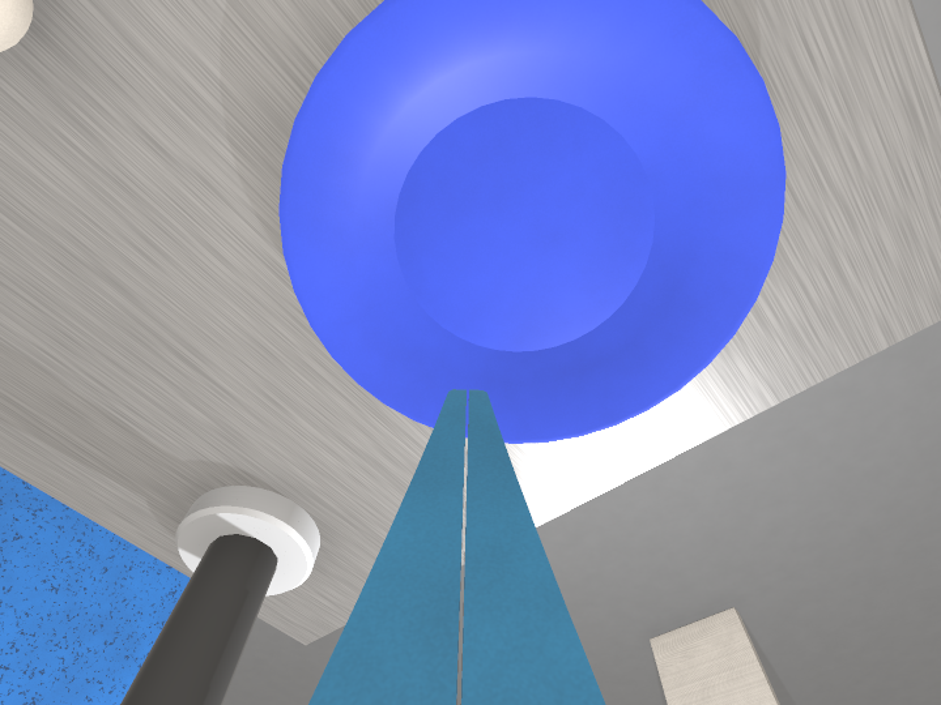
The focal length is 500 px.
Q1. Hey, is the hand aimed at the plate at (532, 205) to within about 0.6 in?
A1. No.

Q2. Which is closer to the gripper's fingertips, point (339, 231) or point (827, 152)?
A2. point (339, 231)

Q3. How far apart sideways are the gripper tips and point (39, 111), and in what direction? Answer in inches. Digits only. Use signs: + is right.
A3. -7

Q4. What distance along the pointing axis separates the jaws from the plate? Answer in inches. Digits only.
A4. 4

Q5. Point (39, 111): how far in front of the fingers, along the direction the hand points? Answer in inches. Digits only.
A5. 5

